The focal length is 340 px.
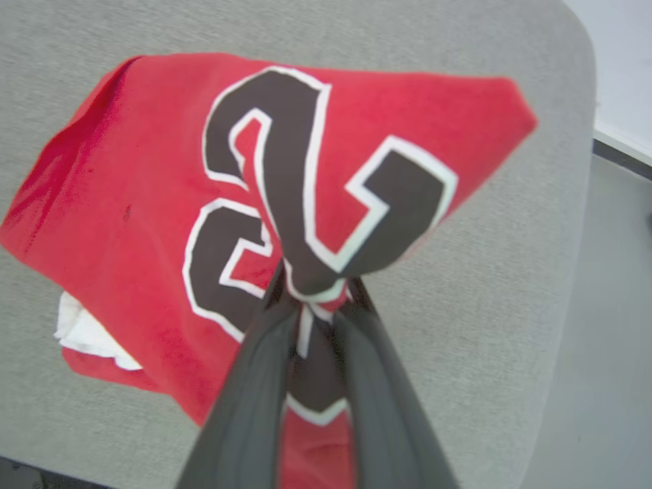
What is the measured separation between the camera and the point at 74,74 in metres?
0.20

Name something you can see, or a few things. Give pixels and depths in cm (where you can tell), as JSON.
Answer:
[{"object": "garment", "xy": [149, 204]}, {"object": "floor", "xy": [625, 305], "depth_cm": 72.7}]

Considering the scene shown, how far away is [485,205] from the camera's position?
0.27 metres

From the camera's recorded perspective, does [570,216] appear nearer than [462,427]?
No

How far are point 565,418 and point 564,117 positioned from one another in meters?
0.66

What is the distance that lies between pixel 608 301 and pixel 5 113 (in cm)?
98.0

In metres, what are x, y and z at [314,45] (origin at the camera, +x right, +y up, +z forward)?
(-0.008, 0.146, 0.239)

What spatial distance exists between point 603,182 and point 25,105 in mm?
965

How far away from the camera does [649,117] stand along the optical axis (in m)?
0.60

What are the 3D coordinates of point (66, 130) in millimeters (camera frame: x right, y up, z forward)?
(-143, 63, 173)

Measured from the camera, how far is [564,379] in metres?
0.68

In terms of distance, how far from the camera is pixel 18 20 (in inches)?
7.56

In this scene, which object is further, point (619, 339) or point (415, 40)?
point (619, 339)

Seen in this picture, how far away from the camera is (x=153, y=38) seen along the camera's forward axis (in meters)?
0.21

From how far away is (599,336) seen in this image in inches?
27.88

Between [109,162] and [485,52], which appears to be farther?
[485,52]

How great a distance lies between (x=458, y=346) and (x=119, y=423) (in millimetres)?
239

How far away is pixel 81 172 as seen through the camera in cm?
17.6
